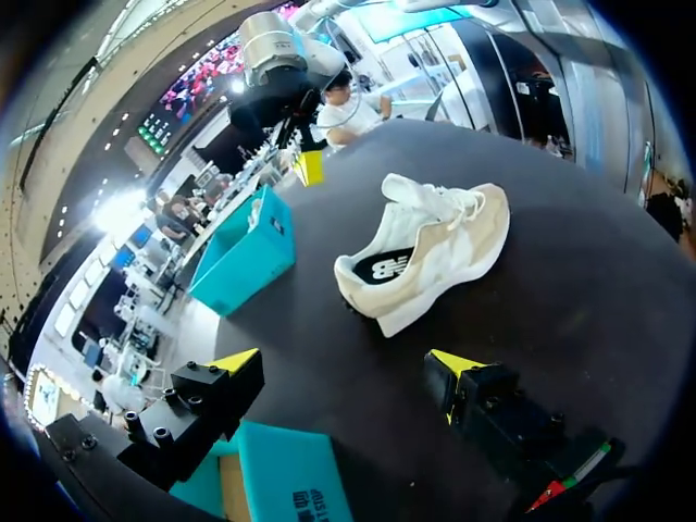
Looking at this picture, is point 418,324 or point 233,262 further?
point 233,262

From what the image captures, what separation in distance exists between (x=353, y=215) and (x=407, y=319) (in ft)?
1.09

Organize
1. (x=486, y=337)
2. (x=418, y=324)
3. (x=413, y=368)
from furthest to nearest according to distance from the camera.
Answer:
(x=418, y=324) → (x=413, y=368) → (x=486, y=337)

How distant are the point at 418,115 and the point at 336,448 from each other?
13.439 ft

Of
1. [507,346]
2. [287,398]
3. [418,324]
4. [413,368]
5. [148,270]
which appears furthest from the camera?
[148,270]

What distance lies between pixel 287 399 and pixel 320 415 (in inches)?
2.93

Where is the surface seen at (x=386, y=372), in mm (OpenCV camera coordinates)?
(53, 138, 274)

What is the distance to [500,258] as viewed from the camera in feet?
0.90

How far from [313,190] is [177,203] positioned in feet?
11.64

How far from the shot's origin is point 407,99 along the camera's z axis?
12.198 ft

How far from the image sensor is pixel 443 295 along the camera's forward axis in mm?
297

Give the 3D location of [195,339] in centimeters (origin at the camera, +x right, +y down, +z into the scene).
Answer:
(-207.0, 101.0, 256.5)

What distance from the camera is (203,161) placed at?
518.3 cm

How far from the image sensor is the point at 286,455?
0.17 metres

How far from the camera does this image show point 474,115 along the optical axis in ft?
4.95

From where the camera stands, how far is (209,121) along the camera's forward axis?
15.174 feet

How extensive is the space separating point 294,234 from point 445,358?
24.97 inches

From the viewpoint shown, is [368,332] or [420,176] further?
[420,176]

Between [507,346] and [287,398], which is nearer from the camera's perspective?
[507,346]

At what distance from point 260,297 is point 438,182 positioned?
1.683ft

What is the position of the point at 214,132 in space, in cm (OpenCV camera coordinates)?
(-366.6, -376.8, 487.5)

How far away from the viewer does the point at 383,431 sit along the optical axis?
0.732 feet

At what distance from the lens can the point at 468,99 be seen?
1381mm
